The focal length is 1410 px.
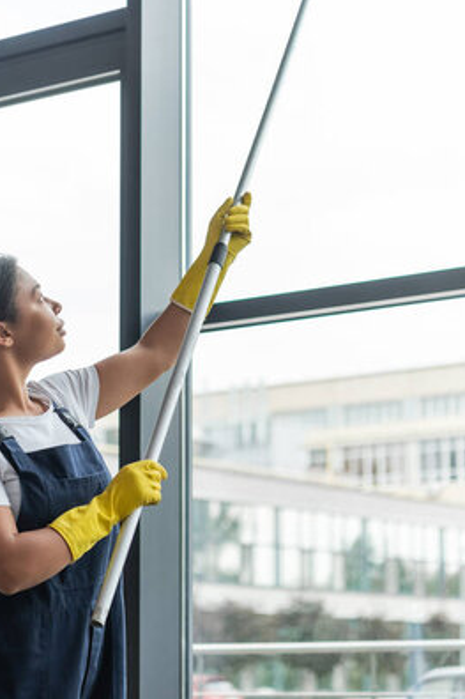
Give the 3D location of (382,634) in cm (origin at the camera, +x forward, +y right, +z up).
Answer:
(644, 68, -129)

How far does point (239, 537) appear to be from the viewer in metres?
6.15

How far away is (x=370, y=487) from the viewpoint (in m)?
6.14

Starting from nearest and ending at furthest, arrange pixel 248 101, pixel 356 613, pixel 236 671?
pixel 248 101
pixel 236 671
pixel 356 613

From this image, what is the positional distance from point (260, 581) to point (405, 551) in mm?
1045

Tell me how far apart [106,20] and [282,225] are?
54 centimetres

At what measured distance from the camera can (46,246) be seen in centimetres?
266

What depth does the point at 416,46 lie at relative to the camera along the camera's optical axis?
231cm

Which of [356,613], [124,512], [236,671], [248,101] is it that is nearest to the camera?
[124,512]

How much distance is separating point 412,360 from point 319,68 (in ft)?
2.31

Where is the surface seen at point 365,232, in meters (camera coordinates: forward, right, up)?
(2.32, 0.22, 0.19)

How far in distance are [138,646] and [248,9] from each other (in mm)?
1125

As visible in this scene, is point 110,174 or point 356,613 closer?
point 110,174

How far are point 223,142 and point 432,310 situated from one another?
48 cm

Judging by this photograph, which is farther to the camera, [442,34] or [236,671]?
[236,671]

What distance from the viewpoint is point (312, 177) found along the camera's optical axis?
2.40 meters

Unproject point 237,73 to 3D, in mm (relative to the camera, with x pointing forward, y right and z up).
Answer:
(2501, 10, 494)

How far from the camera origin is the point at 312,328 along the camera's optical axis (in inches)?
96.9

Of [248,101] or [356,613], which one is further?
[356,613]

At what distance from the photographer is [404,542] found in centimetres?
588

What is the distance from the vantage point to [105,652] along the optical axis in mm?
2213

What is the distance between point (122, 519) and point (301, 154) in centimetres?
70

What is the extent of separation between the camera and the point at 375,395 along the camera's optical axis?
665cm
